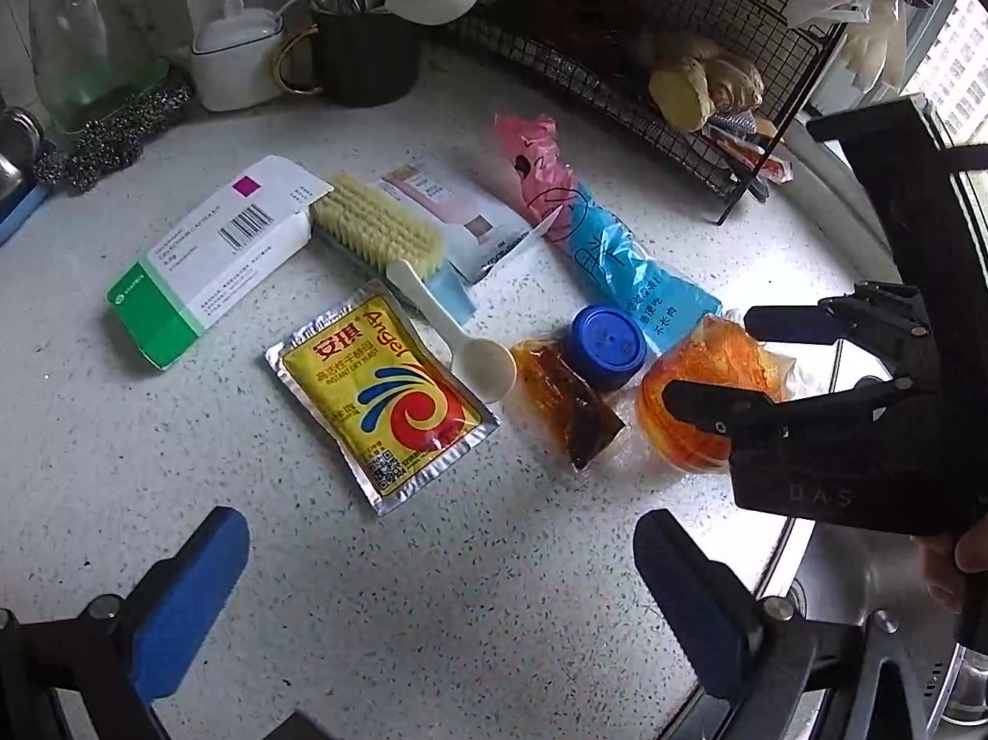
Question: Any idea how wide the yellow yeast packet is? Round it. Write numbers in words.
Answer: Six centimetres

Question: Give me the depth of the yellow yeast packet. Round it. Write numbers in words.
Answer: Twenty-two centimetres

